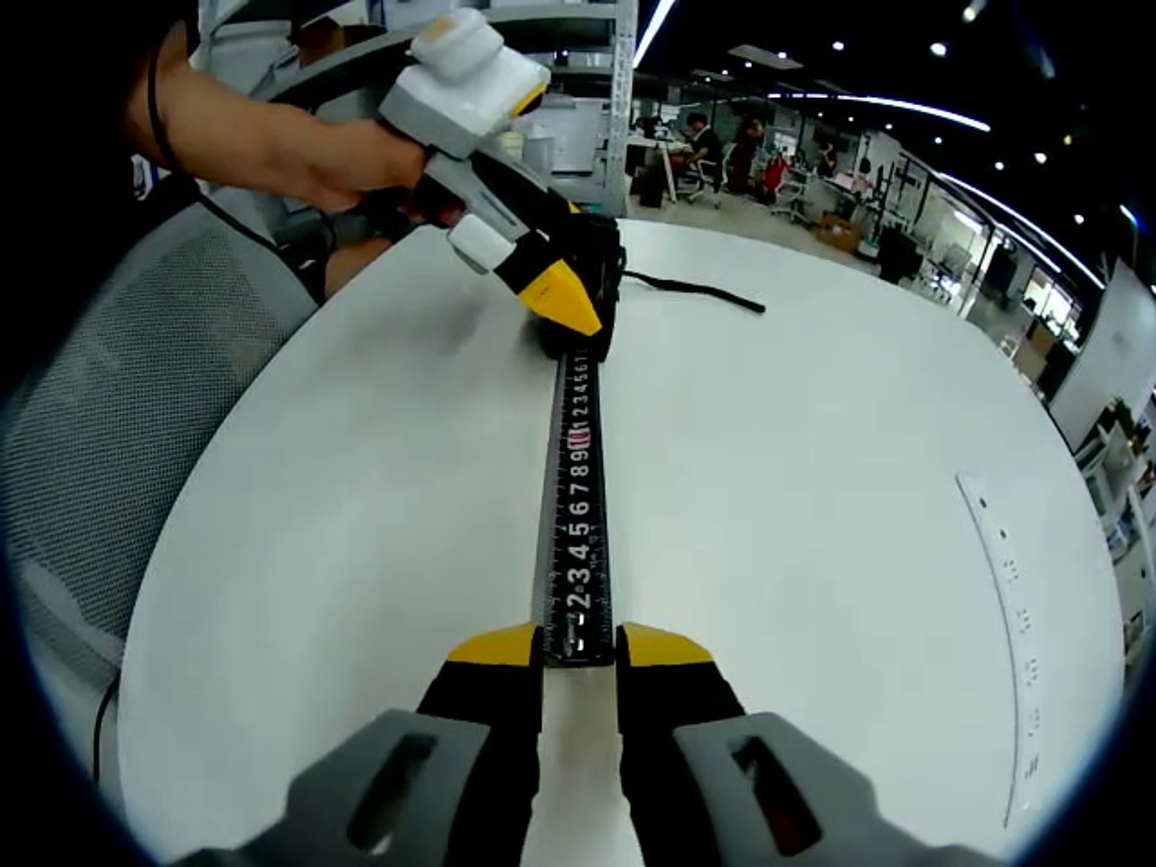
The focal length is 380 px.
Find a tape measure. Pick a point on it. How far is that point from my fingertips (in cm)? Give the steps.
Where the fingertips would meet: pixel (595, 620), depth ~ 12.5 cm
Tape measure: pixel (575, 618), depth ~ 12.0 cm
Forward = object depth - fingertip depth = 12.0 - 12.5 = -0.5 cm
Right of the fingertips ~ -0.7 cm
Down from the fingertips ~ -0.4 cm
Total distance = sqrt(forward**2 + right**2 + down**2) = sqrt((-0.5)**2 + (-0.7)**2 + (-0.4)**2) = 0.9 cm
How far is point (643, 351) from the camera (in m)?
0.252
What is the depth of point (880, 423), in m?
0.220
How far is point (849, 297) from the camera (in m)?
0.378
